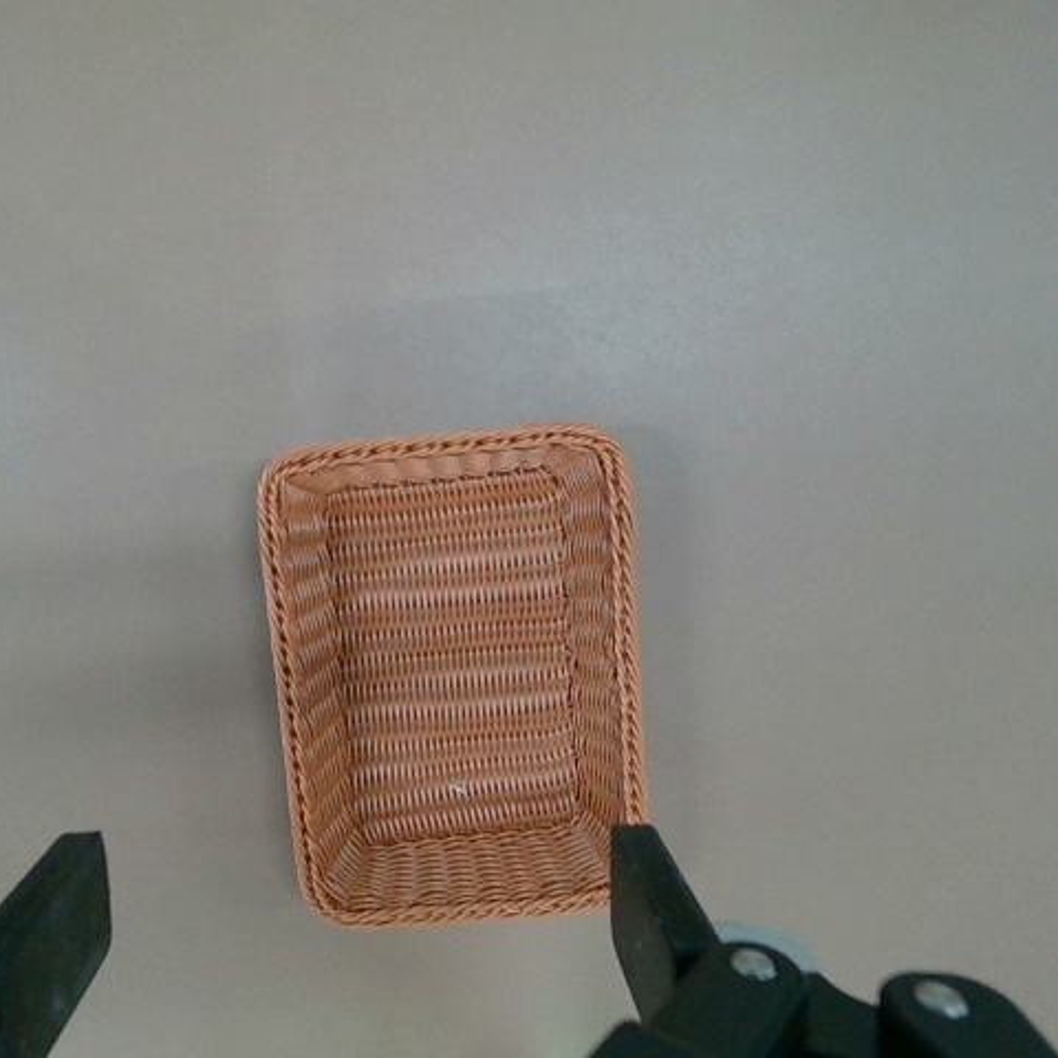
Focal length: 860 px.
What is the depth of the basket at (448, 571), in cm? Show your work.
Real size ≈ 33.9 cm
Opposite edges: (438, 434), (480, 917)
Size in pixels = sqrt((480 - 438)^2 + (917 - 434)^2) = 485 px
Distance = focal length * real size / size in pixels = 860 * 33.9 / 485 = 60.1 cm
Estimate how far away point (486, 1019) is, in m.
0.671
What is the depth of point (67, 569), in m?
0.637
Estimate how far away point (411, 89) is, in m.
0.579
